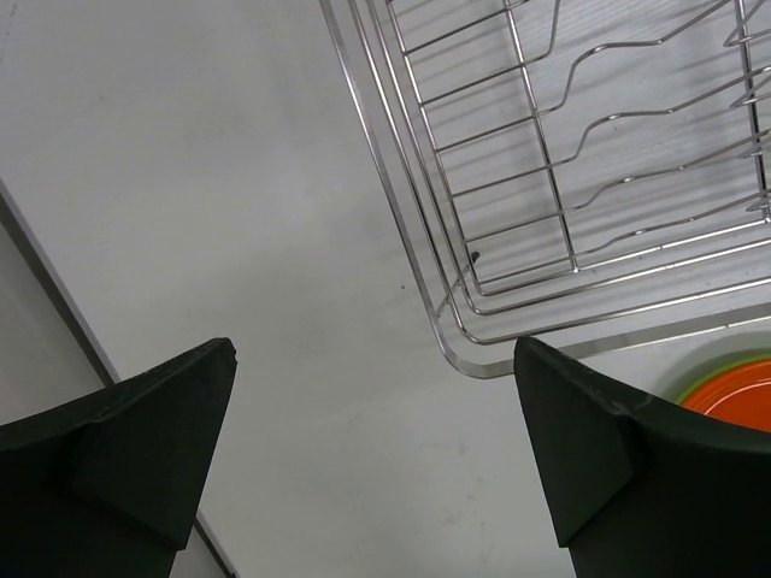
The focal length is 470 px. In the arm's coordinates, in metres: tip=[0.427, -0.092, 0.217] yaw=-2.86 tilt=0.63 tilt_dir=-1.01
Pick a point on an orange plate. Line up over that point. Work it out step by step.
Orange plate: at (737, 396)
Spot straight below the gripper: (435, 239)
Error right in the picture ≈ 0.211 m
Error up in the picture ≈ -0.102 m
Picture right, in the arm's axes = (cos(yaw), sin(yaw)) = (cos(-2.86), sin(-2.86)) = (-0.961, -0.278)
Picture up, in the arm's axes = (-sin(yaw), cos(yaw)) = (0.278, -0.961)
Move = error right × picture right + error up × picture up = 0.211 × (-0.961, -0.278) + (-0.102) × (0.278, -0.961) = (-0.231, 0.039) m
Target = tip + move = (0.427, -0.092) + (-0.231, 0.039) = (0.196, -0.053) m
Length of the move = √((-0.231)² + 0.039²) = 0.234 m
Lined up before the move (within 0.02 m)? 0.234 ≥ 0.02, so no
